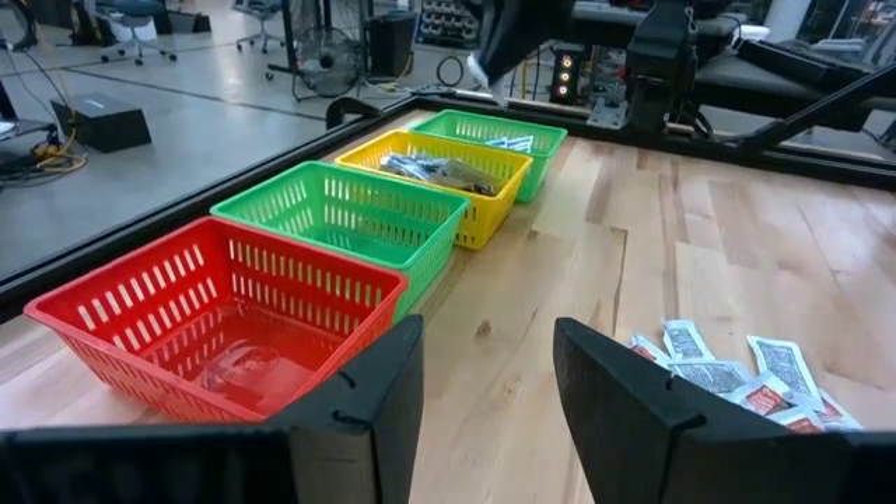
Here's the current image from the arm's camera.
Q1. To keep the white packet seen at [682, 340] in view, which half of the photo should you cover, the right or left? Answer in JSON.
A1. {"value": "left"}

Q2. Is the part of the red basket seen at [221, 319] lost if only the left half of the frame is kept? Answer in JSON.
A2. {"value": "no"}

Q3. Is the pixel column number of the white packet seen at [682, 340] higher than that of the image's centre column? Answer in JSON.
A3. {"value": "yes"}

